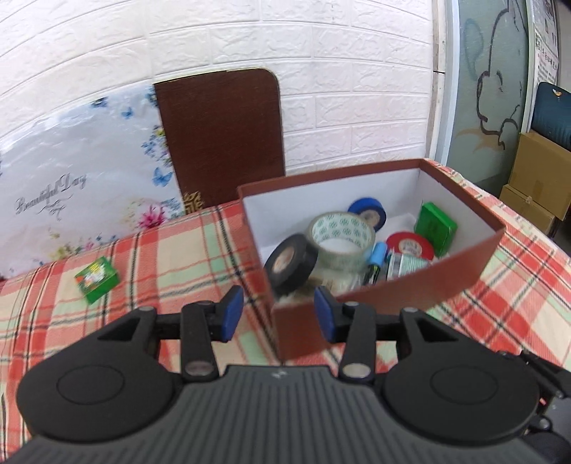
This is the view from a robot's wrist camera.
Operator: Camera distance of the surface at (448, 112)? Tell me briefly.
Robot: It's about 0.597m away.
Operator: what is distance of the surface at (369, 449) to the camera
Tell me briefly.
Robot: Its depth is about 0.035m.
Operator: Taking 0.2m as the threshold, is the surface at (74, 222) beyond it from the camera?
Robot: Yes
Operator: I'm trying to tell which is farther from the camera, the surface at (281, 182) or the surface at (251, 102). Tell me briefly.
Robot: The surface at (251, 102) is further.
